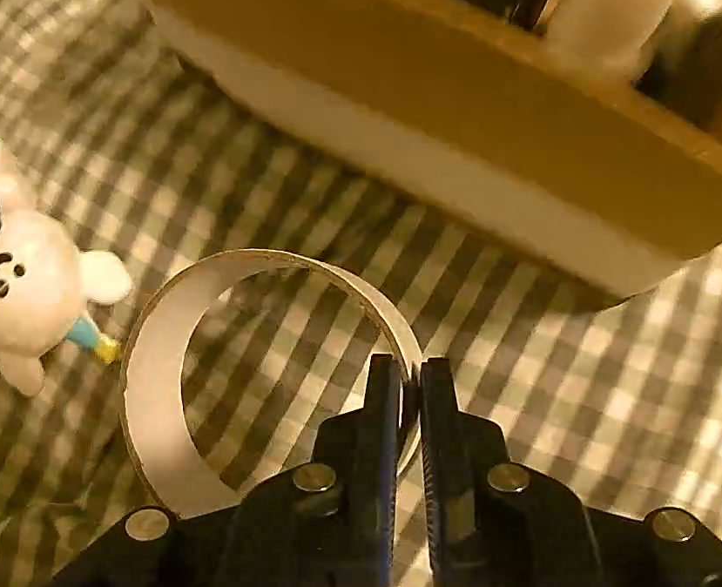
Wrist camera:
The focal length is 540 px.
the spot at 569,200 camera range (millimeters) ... 131
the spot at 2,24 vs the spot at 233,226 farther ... spot at 2,24
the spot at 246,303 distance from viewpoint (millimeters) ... 201
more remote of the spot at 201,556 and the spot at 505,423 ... spot at 505,423
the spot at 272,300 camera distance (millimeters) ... 200
